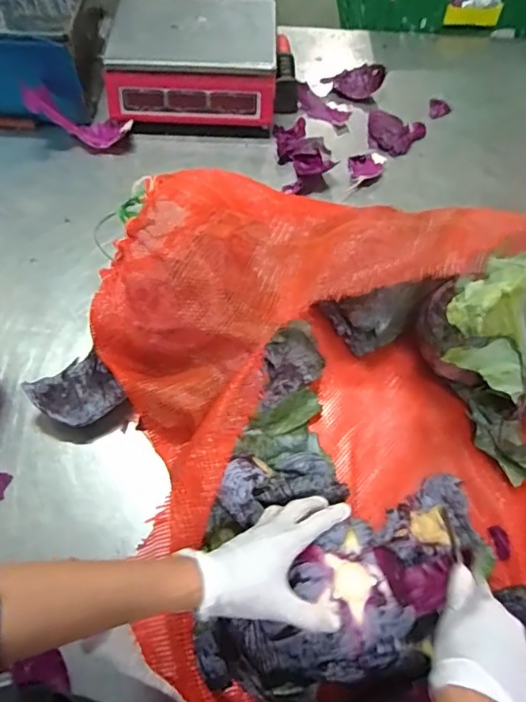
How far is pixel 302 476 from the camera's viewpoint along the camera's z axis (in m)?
0.644

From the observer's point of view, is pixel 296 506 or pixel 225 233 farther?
pixel 225 233

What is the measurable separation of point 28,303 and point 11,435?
219mm

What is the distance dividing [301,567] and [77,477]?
330mm

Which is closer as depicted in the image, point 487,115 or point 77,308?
point 77,308

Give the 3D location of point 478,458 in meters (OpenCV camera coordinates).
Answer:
(0.278, 0.140, 0.687)

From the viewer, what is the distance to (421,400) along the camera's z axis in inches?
29.01

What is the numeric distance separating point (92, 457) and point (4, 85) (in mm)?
694

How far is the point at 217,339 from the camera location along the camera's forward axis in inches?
26.53

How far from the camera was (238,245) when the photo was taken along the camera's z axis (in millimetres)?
747

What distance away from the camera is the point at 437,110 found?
106.6 cm

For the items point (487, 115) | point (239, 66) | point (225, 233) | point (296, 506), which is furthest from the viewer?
point (487, 115)

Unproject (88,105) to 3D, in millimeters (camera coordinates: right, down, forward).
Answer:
(-310, -433, 1002)

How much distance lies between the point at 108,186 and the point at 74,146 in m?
0.113

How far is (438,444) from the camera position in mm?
697

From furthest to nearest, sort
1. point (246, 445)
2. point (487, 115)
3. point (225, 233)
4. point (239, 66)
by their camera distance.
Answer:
point (487, 115) → point (239, 66) → point (225, 233) → point (246, 445)

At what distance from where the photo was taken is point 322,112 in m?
1.068

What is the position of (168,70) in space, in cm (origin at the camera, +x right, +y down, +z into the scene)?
(-16.2, -47.5, 96.5)

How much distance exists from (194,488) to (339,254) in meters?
0.349

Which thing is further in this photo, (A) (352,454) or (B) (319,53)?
(B) (319,53)

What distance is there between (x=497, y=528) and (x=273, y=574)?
33.1 centimetres

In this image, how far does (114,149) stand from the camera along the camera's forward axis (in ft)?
3.254

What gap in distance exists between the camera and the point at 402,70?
1.134 meters
